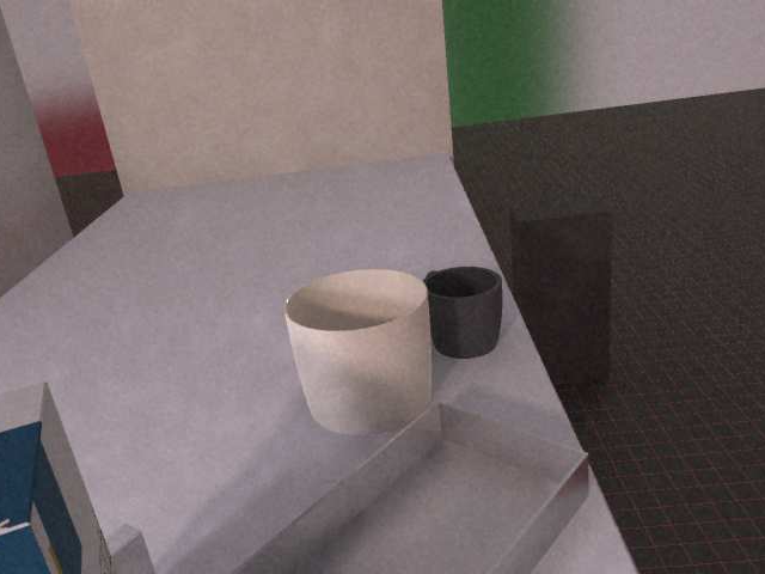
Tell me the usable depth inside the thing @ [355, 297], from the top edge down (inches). 3.5 inches
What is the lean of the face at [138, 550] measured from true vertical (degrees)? 0 deg
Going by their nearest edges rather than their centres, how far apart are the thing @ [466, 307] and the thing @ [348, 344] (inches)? 1.0 inches
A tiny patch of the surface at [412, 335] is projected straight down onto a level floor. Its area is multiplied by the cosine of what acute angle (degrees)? 89 deg
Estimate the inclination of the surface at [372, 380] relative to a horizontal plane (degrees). 87 deg
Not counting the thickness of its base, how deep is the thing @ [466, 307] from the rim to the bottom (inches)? 2.3 inches
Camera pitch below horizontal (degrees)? 24 deg
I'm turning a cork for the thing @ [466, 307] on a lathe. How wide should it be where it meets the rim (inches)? 2.4 inches
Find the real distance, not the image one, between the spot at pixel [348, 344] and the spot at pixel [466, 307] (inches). 5.4 inches
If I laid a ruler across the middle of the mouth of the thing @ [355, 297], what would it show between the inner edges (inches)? 4.3 inches
